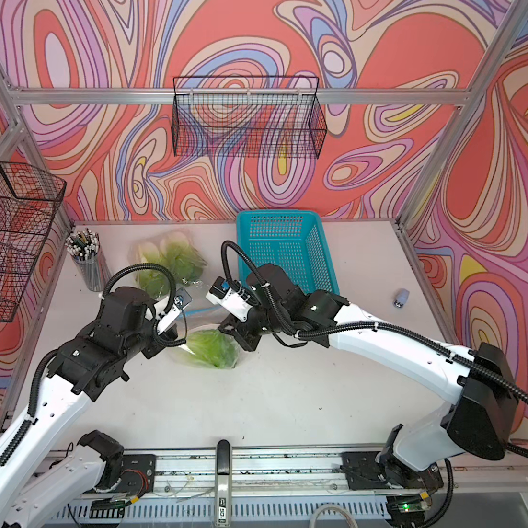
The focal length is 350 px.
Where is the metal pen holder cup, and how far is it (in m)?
(83, 244), 0.955 m
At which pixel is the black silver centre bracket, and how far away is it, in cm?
(223, 469), 70.9 cm
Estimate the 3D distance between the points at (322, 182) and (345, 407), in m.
0.69
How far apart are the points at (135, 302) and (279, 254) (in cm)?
68.1
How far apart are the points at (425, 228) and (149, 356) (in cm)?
98.1
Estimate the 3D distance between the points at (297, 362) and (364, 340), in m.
0.43
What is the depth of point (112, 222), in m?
1.26
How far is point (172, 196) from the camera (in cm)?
118.2
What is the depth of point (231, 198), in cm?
119.8
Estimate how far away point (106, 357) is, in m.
0.50
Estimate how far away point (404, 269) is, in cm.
111.6
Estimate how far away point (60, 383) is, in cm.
47.5
